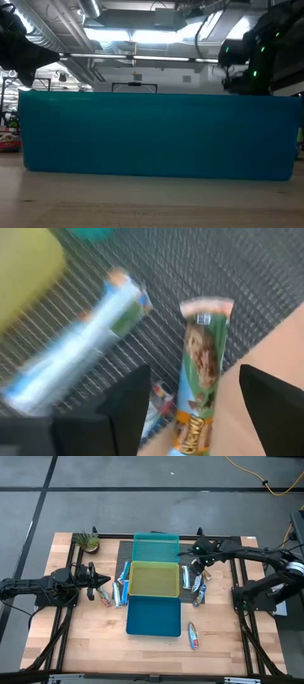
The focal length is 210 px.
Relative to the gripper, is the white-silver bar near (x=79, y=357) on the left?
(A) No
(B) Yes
(B) Yes
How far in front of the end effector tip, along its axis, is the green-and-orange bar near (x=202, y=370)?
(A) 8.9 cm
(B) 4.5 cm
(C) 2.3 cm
(B) 4.5 cm
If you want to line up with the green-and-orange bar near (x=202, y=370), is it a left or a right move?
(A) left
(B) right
(B) right
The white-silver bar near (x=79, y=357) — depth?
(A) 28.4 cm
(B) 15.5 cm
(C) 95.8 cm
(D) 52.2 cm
(B) 15.5 cm
